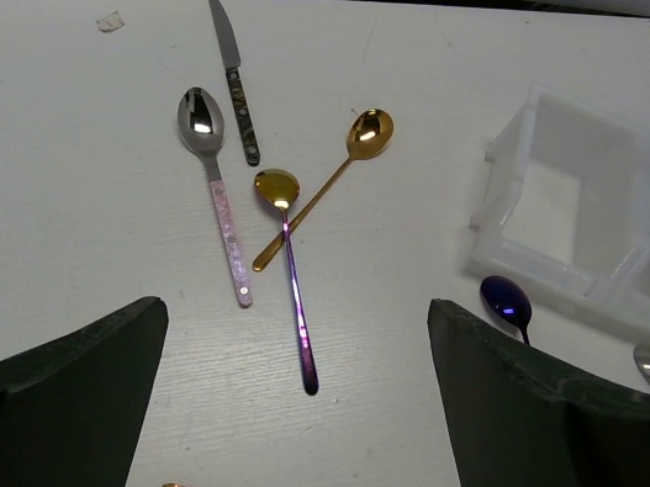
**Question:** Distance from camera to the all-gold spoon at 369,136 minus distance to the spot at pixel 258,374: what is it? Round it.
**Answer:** The all-gold spoon at 369,136 sits 4 inches further back.

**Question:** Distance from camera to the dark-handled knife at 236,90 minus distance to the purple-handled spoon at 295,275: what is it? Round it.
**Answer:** The dark-handled knife at 236,90 sits 3 inches further back.

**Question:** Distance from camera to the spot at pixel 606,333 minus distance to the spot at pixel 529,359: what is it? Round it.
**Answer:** The spot at pixel 606,333 sits 14 inches further back.

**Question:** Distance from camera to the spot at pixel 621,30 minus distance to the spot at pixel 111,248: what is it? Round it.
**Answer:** The spot at pixel 621,30 sits 11 inches further back.

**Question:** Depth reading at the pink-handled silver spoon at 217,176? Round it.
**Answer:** Looks like 17 inches.

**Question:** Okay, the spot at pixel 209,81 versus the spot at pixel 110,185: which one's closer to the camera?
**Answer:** The spot at pixel 110,185 is the nearer one.

